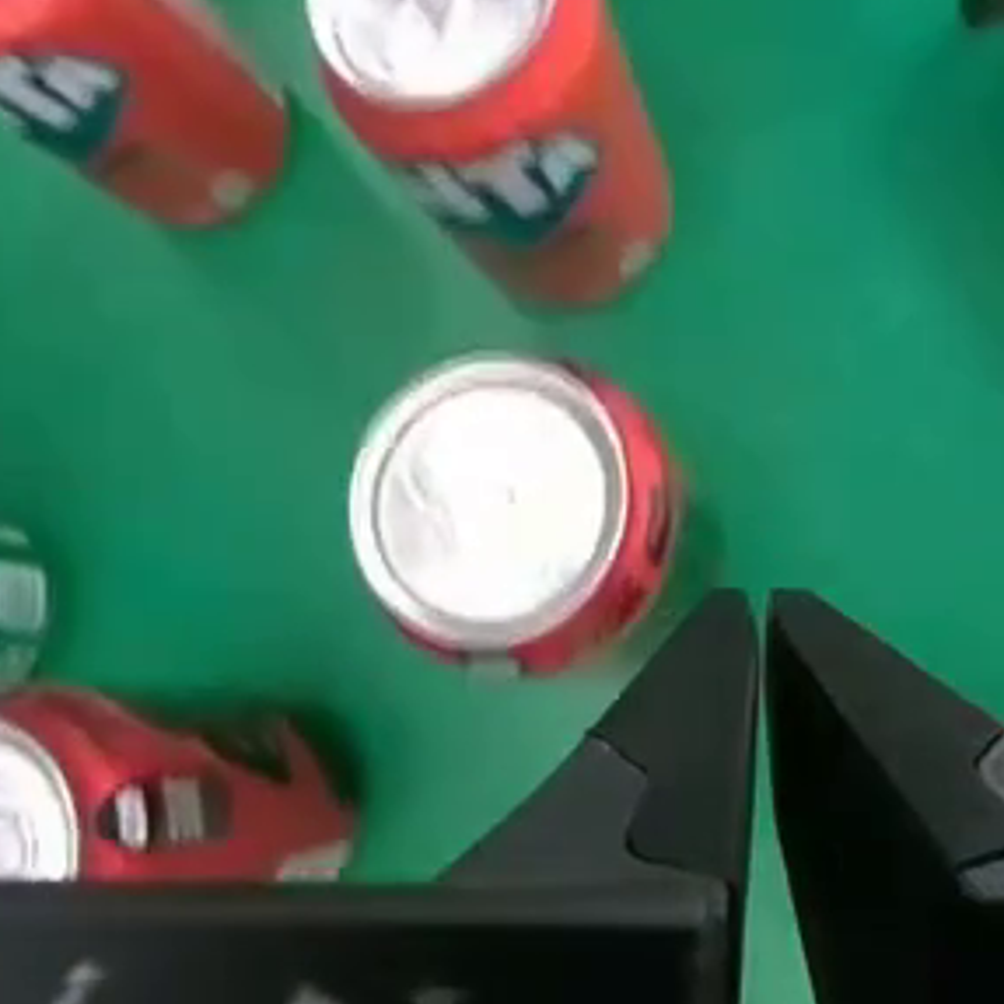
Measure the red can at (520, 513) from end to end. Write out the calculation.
True size ≈ 6.2 cm
Opposite edges: (352, 482), (672, 542)
Apparent size = √((672 − 352)² + (542 − 482)²) = 326 px
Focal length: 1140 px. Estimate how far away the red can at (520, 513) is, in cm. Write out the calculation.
Distance from the camera = focal length × true size ÷ apparent size = 1140 × 6.2 ÷ 326 = 21.7 cm
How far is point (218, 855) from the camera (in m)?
0.25
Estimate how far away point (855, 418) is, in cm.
32.9
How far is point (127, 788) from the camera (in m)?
0.23
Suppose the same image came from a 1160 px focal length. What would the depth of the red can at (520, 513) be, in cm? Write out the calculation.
Distance from the camera = focal length × true size ÷ apparent size = 1160 × 6.2 ÷ 326 = 22.1 cm
